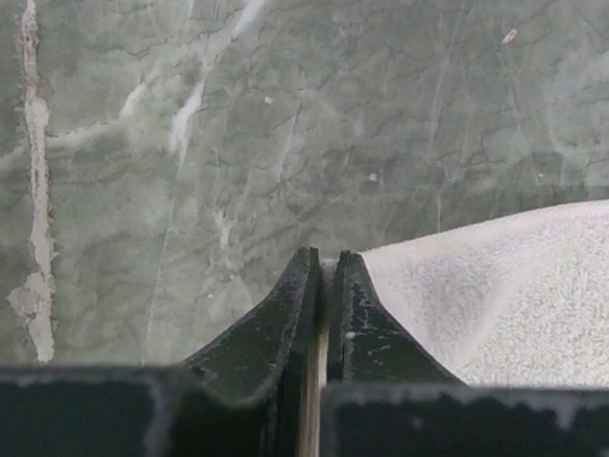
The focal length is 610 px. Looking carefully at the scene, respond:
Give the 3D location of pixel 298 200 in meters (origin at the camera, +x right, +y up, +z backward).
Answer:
(-0.001, 0.008, -0.180)

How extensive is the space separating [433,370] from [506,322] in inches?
4.41

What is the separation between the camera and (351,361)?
3.23 inches

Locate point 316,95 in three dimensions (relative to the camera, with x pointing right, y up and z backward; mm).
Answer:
(4, 39, -175)

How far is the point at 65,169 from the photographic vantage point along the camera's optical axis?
18.1 centimetres

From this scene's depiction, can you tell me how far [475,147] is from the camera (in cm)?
17.6

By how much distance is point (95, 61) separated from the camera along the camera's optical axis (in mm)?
177

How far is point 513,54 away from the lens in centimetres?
17.1

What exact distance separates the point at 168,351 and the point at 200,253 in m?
0.031

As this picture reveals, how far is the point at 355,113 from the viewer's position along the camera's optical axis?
17.6 cm

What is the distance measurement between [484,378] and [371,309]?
3.82 inches

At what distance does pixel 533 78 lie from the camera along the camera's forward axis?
0.564 feet

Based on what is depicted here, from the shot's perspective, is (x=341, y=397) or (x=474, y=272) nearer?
(x=341, y=397)

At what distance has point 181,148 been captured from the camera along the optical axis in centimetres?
17.9

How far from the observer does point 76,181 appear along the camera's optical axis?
0.596 ft

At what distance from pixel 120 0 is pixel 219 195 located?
6.2cm

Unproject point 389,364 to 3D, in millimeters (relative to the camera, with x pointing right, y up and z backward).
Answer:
(11, -18, -81)

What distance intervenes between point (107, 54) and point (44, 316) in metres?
0.079

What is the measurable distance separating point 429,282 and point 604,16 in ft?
0.310

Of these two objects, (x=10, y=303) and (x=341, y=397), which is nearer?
(x=341, y=397)

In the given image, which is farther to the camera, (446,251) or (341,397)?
(446,251)
